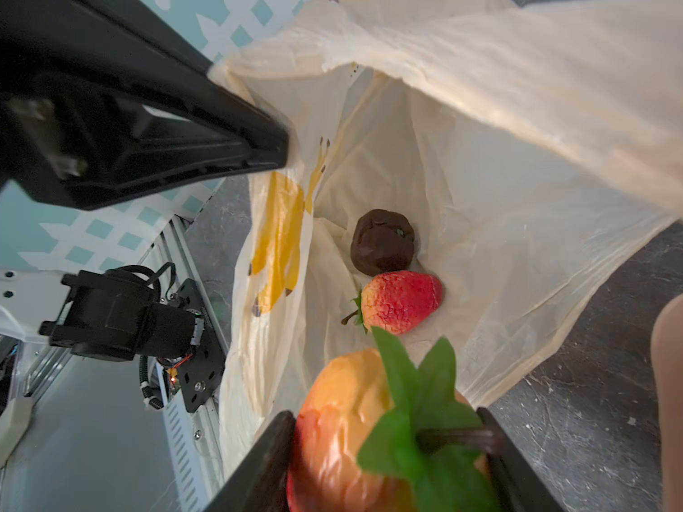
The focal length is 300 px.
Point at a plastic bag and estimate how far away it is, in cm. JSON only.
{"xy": [498, 102], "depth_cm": 6.5}
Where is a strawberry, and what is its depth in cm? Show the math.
Position in the image: (402, 296)
Edges: (359, 294), (435, 309)
Size in pixels = sqrt((435 - 359)^2 + (309 - 294)^2) = 77 px
Physical size ≈ 6.8 cm
Distance = focal length * physical size / size in pixels = 300 * 6.8 / 77 = 26.5 cm
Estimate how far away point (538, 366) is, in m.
0.223
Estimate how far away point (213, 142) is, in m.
0.124
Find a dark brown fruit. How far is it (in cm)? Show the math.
Position in the image: (384, 237)
Edges: (376, 274), (391, 211)
Size in pixels = sqrt((391 - 376)^2 + (274 - 211)^2) = 65 px
Physical size ≈ 5.9 cm
Distance = focal length * physical size / size in pixels = 300 * 5.9 / 65 = 27.2 cm
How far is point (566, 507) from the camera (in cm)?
18.8
